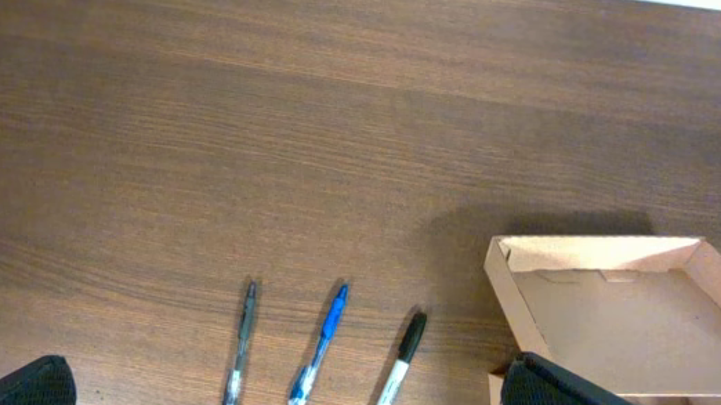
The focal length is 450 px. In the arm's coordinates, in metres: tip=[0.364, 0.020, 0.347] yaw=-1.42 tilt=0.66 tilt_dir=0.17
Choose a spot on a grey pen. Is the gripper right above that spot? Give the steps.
Grey pen: pixel (235, 375)
Going straight down, the gripper lands at: (296, 324)
Error right in the image ≈ -0.058 m
Error up in the image ≈ -0.049 m
Image right, in the arm's axes = (cos(yaw), sin(yaw)) = (cos(-1.42), sin(-1.42)) = (0.150, -0.989)
Image up, in the arm's axes = (-sin(yaw), cos(yaw)) = (0.989, 0.150)
Move = error right × image right + error up × image up = -0.058 × (0.150, -0.989) + (-0.049) × (0.989, 0.150) = (-0.057, 0.050) m
New position = tip + move = (0.364, 0.020) + (-0.057, 0.050) = (0.307, 0.070) m
Length of the move = √((-0.057)² + 0.050²) = 0.076 m
Lined up (within 0.02 m)? 0.076 ≥ 0.02, so no
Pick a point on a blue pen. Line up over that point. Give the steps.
Blue pen: pixel (303, 386)
Going straight down, the gripper lands at: (296, 324)
Error right in the image ≈ 0.007 m
Error up in the image ≈ -0.058 m
Image right, in the arm's axes = (cos(yaw), sin(yaw)) = (cos(-1.42), sin(-1.42)) = (0.150, -0.989)
Image up, in the arm's axes = (-sin(yaw), cos(yaw)) = (0.989, 0.150)
Move = error right × image right + error up × image up = 0.007 × (0.150, -0.989) + (-0.058) × (0.989, 0.150) = (-0.056, -0.016) m
New position = tip + move = (0.364, 0.020) + (-0.056, -0.016) = (0.308, 0.004) m
Length of the move = √((-0.056)² + (-0.016)²) = 0.058 m
Already lined up (within 0.02 m)? 0.058 ≥ 0.02, so no
